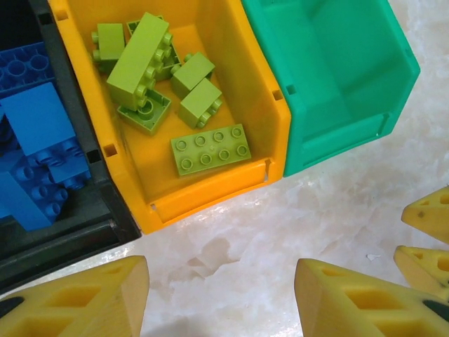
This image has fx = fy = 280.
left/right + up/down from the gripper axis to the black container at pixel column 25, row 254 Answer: Left by 12.7 cm, down by 5.4 cm.
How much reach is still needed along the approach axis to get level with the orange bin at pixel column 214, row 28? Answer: ~18.5 cm.
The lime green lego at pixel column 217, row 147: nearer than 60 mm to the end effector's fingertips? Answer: Nope.
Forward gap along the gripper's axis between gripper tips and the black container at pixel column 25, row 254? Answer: ~6.4 cm.
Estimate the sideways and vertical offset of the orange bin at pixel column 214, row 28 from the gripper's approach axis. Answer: Left by 0.7 cm, up by 7.8 cm.
